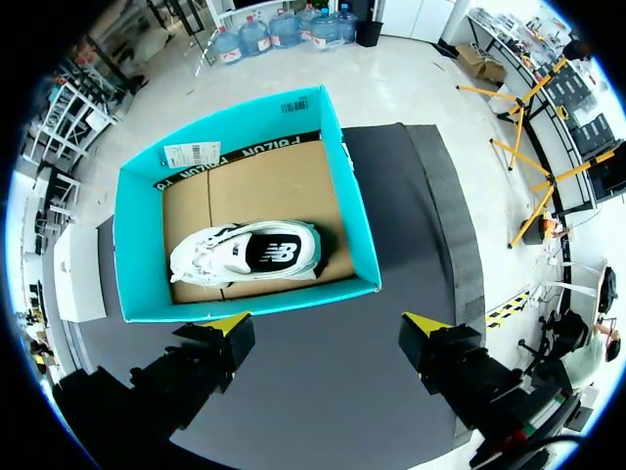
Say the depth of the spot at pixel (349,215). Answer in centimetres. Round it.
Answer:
29 centimetres
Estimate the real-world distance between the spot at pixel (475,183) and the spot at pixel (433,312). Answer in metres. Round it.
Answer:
1.36 metres
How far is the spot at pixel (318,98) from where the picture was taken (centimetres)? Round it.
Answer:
25 centimetres
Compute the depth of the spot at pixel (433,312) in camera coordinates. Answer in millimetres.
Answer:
350 millimetres
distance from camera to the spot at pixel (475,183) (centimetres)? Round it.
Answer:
120 centimetres
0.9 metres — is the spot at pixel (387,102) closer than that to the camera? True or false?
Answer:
false
